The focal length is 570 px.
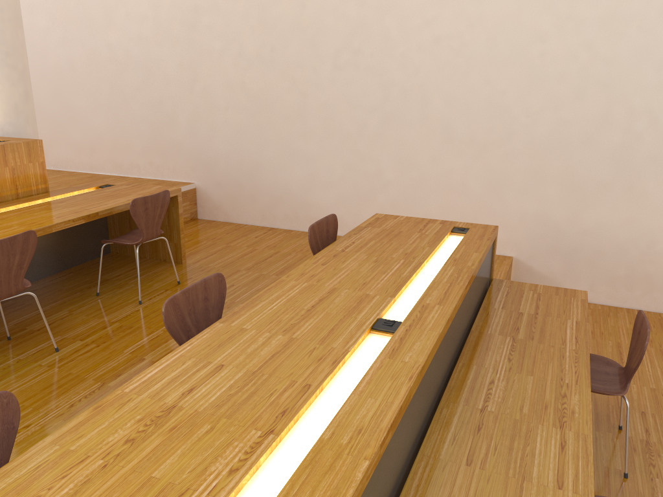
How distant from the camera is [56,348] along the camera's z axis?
122 inches

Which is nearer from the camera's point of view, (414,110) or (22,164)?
(22,164)

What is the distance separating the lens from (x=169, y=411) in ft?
4.96

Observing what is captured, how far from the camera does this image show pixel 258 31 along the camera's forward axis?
516cm

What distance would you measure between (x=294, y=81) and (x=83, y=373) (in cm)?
324

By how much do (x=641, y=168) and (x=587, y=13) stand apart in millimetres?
1203

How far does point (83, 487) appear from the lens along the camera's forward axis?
123cm

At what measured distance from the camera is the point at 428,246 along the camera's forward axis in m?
2.98

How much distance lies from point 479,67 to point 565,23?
26.5 inches

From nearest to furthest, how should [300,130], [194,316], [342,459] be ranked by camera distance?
[342,459] < [194,316] < [300,130]

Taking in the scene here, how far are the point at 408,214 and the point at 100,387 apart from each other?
3.08m

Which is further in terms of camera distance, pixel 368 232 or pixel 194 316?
pixel 368 232

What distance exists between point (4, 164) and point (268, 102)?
90.6 inches

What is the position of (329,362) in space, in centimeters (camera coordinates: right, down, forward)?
(-1, 35, 178)

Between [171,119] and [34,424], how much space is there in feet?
12.8

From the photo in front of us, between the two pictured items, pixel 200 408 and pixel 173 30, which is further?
pixel 173 30

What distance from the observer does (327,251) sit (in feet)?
9.43

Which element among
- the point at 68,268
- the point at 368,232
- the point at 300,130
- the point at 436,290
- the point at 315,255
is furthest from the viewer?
the point at 300,130

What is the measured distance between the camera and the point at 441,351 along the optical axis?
2.13 metres

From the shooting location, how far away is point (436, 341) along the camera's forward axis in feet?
6.34

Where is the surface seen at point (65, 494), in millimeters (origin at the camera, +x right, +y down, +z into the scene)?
(-561, 520, 1211)

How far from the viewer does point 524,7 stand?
429 cm

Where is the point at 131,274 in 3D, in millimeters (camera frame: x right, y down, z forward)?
(-1500, 192, 4312)
